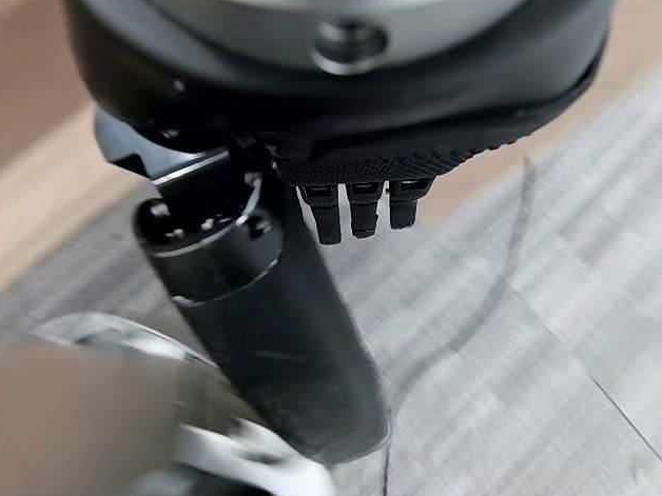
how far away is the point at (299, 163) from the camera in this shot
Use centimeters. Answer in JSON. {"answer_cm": 6.8}
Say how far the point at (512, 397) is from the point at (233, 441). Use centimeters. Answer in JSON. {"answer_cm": 58.7}
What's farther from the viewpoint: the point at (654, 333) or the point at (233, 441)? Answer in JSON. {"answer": "point at (654, 333)"}
